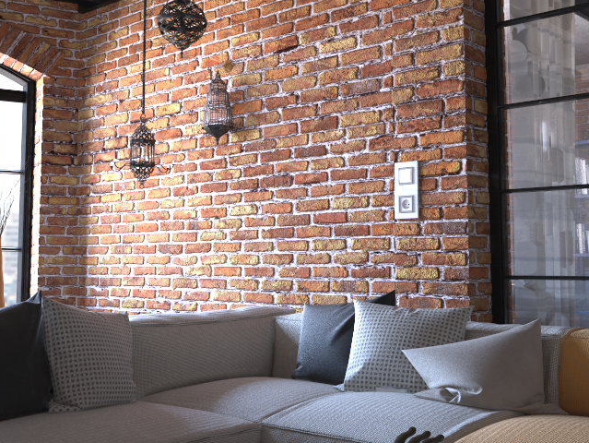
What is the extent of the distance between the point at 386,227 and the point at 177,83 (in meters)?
1.75

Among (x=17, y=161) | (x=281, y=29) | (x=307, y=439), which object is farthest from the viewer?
(x=17, y=161)

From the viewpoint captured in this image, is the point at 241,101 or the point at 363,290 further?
the point at 241,101

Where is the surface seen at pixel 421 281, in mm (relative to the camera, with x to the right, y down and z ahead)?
(561, 265, 3631)

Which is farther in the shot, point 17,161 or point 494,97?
point 17,161

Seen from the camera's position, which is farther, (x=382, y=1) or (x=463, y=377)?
(x=382, y=1)

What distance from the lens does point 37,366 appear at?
2.66m

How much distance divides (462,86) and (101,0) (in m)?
2.79

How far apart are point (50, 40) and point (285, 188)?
2.26m

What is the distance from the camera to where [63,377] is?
2.67 m

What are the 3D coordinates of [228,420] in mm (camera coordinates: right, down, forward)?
(-214, 639, 2664)

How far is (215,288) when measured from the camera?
178 inches

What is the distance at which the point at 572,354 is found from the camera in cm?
279

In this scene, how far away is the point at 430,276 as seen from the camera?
3.59 m

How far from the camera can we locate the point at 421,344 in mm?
3002

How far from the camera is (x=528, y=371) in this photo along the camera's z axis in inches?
108

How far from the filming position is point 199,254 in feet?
15.1

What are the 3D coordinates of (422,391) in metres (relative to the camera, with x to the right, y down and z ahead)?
(0.43, 0.57, 2.77)

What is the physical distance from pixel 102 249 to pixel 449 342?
286 centimetres

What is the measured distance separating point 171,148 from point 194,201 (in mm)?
385

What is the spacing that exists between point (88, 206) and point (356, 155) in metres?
2.22

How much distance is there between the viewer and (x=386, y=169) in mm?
3771

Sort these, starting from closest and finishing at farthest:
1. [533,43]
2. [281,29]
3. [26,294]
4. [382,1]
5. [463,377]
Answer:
1. [463,377]
2. [533,43]
3. [382,1]
4. [281,29]
5. [26,294]
